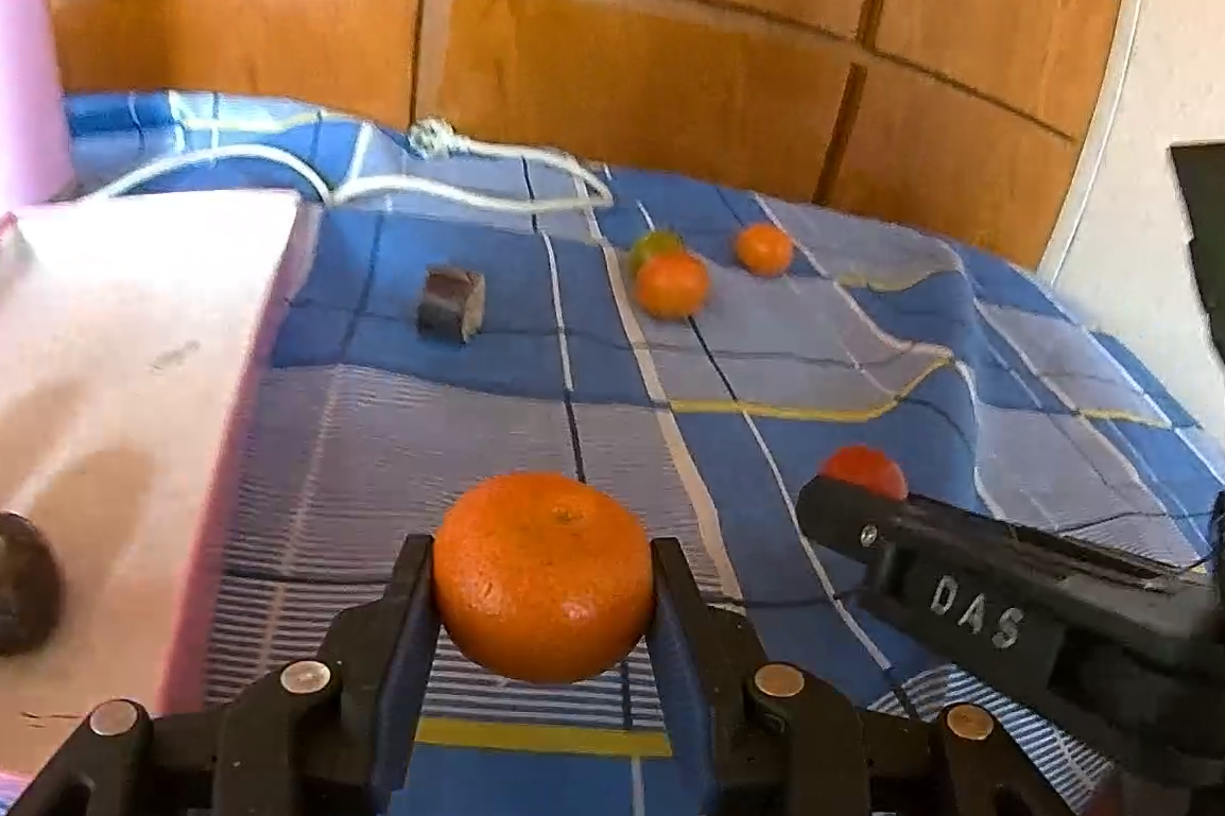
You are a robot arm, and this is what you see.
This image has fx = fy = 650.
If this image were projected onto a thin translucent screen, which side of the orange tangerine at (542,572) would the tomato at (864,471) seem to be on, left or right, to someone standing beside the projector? Right.
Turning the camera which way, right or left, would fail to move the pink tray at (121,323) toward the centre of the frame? Right.
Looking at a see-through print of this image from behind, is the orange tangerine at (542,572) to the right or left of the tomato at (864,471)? Right.
